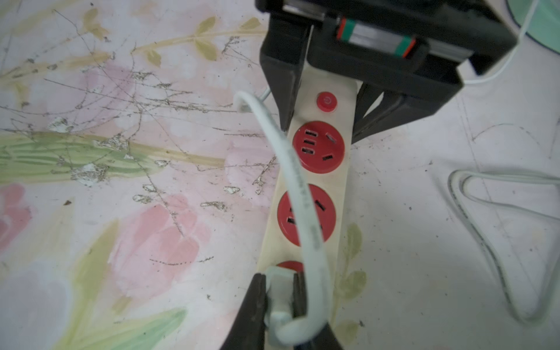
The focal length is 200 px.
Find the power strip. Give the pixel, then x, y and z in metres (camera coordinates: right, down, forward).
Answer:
(327, 178), at (0.031, 0.004, 0.123)

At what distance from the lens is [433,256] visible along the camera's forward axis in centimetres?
15.8

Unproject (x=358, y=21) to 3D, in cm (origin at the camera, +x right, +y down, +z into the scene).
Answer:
(3.3, -5.7, 7.9)

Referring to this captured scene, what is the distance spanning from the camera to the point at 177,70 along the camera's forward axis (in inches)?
7.32

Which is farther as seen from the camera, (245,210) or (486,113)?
(486,113)

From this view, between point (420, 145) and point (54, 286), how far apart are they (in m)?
0.311

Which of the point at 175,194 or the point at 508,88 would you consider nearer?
the point at 175,194

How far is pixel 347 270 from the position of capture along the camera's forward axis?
15.3cm

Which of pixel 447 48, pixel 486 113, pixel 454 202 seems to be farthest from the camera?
pixel 486 113

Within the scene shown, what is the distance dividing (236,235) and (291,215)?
6.2cm

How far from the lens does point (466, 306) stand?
0.496ft

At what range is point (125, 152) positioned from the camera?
6.53 inches

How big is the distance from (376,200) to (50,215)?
261mm

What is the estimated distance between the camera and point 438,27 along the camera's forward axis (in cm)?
7.7

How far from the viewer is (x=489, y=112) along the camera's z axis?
7.58 inches

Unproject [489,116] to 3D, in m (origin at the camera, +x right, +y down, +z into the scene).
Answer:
(0.208, -0.050, 0.191)

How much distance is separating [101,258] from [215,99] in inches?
5.82

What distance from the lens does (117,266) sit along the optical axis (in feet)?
0.479
